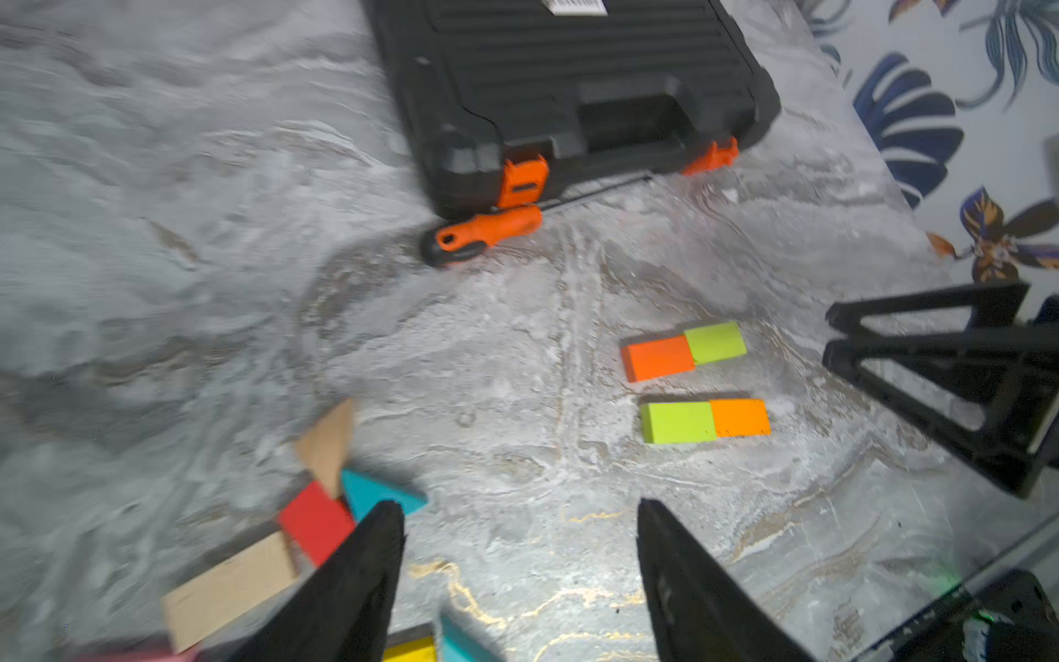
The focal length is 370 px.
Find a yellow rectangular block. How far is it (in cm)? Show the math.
Location: (233, 587)
Edges: (214, 568), (241, 615)
Size in the image = sqrt((241 - 214)**2 + (615 - 568)**2) = 54 px
Physical size ~ 2.9 cm
Distance = focal length * physical size / size in the image = 370 * 2.9 / 54 = 19.9 cm
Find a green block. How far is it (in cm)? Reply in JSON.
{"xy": [674, 421], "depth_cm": 30.3}
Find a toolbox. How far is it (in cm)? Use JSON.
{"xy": [542, 100], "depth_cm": 28.8}
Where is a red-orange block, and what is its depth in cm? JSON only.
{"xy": [652, 359], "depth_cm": 31.4}
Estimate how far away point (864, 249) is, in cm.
44.3
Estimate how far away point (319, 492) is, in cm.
23.2
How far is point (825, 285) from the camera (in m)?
0.41
